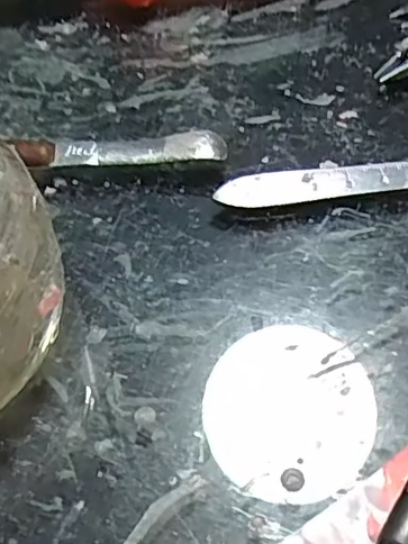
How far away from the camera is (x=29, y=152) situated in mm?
190

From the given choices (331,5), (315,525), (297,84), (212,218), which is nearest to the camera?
(315,525)

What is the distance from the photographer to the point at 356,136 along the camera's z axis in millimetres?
202

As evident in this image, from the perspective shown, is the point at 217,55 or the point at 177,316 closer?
the point at 177,316

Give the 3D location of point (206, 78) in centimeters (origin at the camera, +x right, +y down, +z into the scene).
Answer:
(0.1, -6.5, 22.2)

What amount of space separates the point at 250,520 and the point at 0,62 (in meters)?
0.176

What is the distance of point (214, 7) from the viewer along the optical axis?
0.800ft

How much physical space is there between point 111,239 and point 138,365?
40 mm

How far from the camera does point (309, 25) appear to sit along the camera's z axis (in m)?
0.240

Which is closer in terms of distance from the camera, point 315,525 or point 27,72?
point 315,525

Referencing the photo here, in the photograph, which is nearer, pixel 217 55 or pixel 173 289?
pixel 173 289

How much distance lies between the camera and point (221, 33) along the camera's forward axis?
237 mm

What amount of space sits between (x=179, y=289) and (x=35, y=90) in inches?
3.75

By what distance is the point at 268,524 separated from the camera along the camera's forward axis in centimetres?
12.9

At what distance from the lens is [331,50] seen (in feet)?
0.760

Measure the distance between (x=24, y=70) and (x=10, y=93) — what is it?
12 mm

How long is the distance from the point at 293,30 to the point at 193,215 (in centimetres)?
9.5

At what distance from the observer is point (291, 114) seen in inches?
8.26

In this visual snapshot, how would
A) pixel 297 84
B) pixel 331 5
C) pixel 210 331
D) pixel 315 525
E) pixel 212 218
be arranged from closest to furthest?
pixel 315 525 → pixel 210 331 → pixel 212 218 → pixel 297 84 → pixel 331 5

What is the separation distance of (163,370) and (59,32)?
14.1 centimetres

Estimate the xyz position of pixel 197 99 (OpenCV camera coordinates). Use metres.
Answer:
(-0.002, -0.056, 0.216)

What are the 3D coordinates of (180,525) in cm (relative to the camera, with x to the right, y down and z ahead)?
(-0.5, 5.2, 13.0)

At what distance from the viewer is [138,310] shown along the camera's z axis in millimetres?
166
